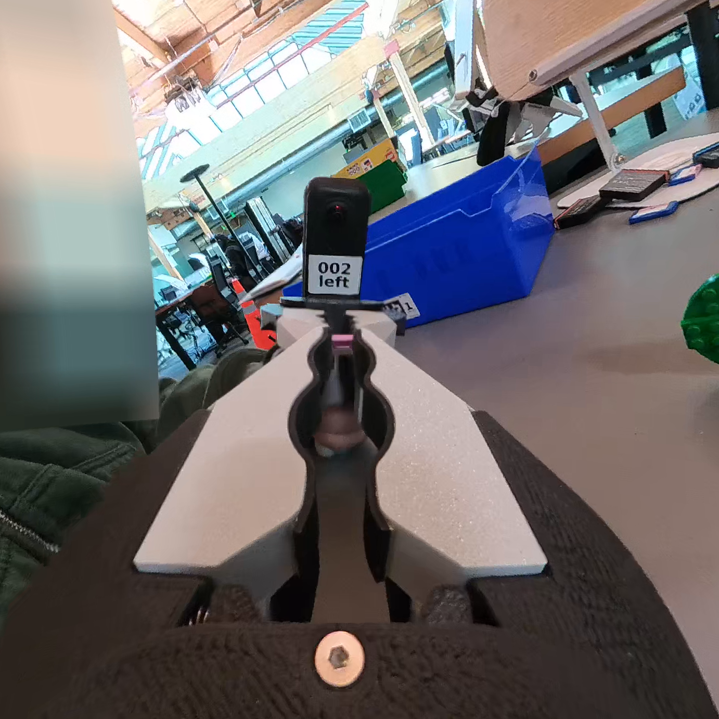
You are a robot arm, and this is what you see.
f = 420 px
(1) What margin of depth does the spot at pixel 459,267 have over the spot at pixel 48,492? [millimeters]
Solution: 206 mm
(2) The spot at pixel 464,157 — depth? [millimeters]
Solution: 1250 mm
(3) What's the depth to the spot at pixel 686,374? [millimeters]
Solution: 229 mm
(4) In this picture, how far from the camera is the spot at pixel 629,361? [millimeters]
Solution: 258 mm
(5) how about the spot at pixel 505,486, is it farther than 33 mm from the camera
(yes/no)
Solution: yes
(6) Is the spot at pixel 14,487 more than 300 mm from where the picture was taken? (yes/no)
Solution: no
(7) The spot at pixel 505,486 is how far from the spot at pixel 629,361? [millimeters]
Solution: 227 mm
